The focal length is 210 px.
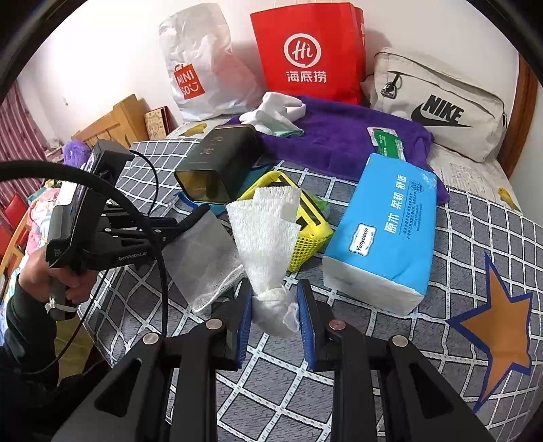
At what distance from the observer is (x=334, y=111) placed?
0.39 metres

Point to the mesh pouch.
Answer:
(200, 252)

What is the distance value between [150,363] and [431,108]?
49.9cm

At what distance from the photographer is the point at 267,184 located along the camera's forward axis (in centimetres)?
22.3

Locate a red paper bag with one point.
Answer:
[305,51]

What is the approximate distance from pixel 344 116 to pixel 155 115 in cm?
82.0

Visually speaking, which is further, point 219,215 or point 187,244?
point 219,215

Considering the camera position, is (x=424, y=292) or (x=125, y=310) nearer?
(x=424, y=292)

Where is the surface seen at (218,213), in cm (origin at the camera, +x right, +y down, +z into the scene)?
(-7.7, -2.5, 27.3)

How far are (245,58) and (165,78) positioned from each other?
15.97 inches

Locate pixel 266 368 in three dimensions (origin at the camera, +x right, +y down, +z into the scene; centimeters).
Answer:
(-0.8, 11.9, 15.4)

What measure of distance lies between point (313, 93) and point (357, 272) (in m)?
0.42

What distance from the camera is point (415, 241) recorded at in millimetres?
140

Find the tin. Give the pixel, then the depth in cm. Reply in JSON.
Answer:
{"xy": [217, 166], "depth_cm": 23.7}

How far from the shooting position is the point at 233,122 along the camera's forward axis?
346 mm

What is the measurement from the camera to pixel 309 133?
0.35 meters

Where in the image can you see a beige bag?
[437,108]

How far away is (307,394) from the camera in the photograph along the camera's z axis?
0.433ft

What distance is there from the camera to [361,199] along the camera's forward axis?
179 mm

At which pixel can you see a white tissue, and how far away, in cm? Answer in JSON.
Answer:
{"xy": [267, 231], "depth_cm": 11.4}

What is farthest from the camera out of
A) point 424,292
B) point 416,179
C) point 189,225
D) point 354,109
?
point 354,109

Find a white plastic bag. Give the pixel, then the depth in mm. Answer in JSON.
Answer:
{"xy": [200, 68], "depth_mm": 348}

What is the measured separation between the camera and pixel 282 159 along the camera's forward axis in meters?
0.32
